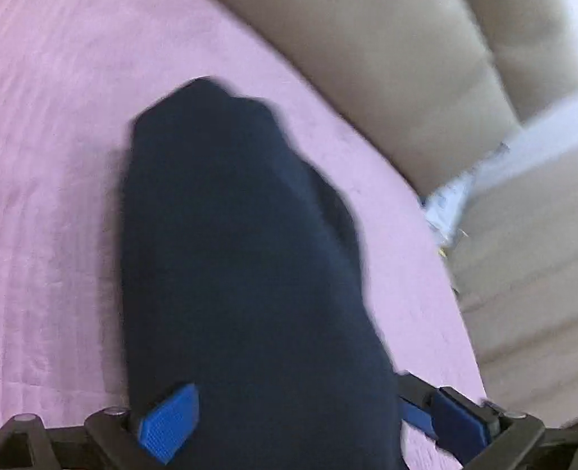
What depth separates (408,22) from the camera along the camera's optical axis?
726 mm

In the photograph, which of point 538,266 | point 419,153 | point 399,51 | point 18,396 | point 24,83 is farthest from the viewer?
point 538,266

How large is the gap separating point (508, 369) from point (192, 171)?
4.843 feet

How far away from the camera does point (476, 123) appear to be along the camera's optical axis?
1.038 meters

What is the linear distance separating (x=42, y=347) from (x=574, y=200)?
1734mm

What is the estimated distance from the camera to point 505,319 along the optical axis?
140.7 centimetres

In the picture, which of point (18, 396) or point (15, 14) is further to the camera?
point (15, 14)

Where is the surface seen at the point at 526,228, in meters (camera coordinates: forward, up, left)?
(1.484, 0.045, -0.936)

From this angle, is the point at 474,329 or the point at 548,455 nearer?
the point at 548,455

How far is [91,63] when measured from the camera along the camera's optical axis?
0.335m

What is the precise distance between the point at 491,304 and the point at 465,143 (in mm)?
708

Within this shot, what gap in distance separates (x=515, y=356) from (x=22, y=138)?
1560 mm

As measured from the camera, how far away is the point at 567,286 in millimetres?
1282

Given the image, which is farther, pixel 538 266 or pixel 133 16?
pixel 538 266

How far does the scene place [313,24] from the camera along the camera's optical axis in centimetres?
66.8

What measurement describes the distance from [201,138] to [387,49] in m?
0.659

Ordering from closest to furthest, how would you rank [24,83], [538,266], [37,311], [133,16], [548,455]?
[548,455] < [37,311] < [24,83] < [133,16] < [538,266]

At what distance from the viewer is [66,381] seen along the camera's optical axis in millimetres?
189

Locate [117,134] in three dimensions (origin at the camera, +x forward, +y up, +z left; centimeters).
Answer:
(32.1, 8.5, 14.2)

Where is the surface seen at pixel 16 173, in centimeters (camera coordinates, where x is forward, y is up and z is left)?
(22.1, 4.3, 17.0)

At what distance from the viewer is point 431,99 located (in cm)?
92.3

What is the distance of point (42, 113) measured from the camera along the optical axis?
0.259 meters

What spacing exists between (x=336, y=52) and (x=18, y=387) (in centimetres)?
73.6
